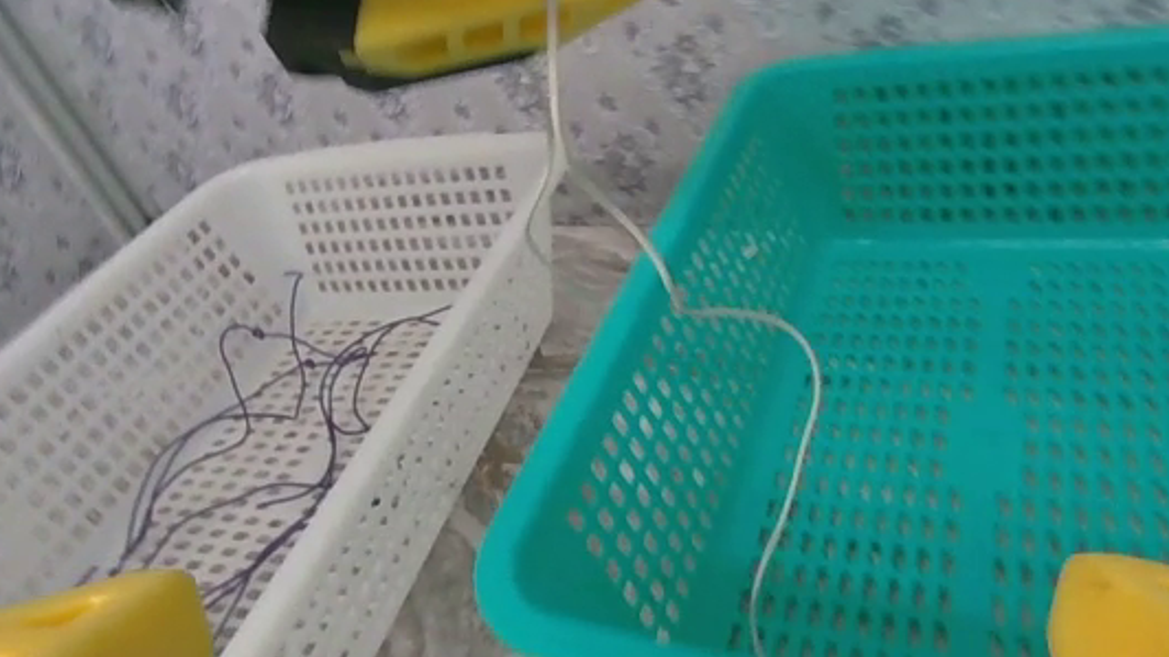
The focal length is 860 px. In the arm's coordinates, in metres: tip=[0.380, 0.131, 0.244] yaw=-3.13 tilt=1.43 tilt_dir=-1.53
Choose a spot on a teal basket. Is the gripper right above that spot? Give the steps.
Teal basket: pixel (1040, 251)
Spot straight below the gripper: below the picture
Offset right in the picture ≈ 0.173 m
Offset up in the picture ≈ 0.317 m
Picture right, in the arm's axes = (cos(yaw), sin(yaw)) = (cos(-3.13), sin(-3.13)) = (-1.000, -0.012)
Picture up, in the arm's axes = (-sin(yaw), cos(yaw)) = (0.012, -1.000)
Move = offset right × picture right + offset up × picture up = 0.173 × (-1.000, -0.012) + 0.317 × (0.012, -1.000) = (-0.169, -0.319) m
Target = tip + move = (0.380, 0.131) + (-0.169, -0.319) = (0.211, -0.188) m
Length of the move = √((-0.169)² + (-0.319)²) = 0.361 m
Lined up (within 0.02 m)? 0.361 ≥ 0.02, so no
